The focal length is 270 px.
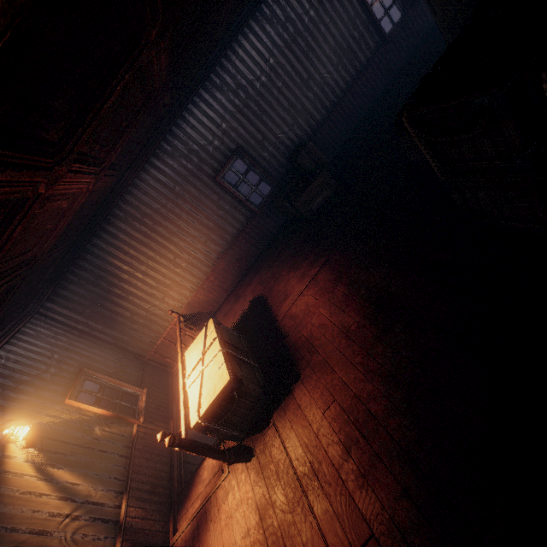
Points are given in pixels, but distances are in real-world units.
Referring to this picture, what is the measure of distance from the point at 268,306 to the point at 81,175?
407 cm

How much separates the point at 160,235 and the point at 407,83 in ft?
24.9

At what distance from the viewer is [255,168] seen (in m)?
7.50

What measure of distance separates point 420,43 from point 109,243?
10.3 m

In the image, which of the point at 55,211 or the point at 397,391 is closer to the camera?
the point at 397,391

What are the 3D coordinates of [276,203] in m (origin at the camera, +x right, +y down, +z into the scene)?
(0.08, -1.89, 7.43)

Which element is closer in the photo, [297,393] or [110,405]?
[297,393]

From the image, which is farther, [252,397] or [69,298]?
[69,298]

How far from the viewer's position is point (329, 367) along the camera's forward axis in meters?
3.95

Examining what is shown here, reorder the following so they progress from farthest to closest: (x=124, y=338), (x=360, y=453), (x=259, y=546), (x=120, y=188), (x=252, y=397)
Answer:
(x=124, y=338)
(x=120, y=188)
(x=252, y=397)
(x=259, y=546)
(x=360, y=453)

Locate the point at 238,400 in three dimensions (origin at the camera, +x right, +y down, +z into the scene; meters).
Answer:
(-0.54, 1.99, 4.29)

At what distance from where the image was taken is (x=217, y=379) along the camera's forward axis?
430cm

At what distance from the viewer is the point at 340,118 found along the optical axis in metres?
7.87

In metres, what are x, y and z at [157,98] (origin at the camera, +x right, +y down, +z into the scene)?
(-1.90, -2.86, 4.48)

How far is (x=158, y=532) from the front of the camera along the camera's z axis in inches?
173

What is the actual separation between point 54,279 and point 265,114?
22.1 ft

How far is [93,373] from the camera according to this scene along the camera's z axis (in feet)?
20.6

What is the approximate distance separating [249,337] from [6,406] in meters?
4.27

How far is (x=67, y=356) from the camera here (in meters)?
6.28

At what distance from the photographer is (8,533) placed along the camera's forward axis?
335cm

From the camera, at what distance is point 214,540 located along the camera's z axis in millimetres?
3803

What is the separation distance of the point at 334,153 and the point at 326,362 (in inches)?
254

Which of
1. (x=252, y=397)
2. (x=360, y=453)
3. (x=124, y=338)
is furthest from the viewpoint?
(x=124, y=338)
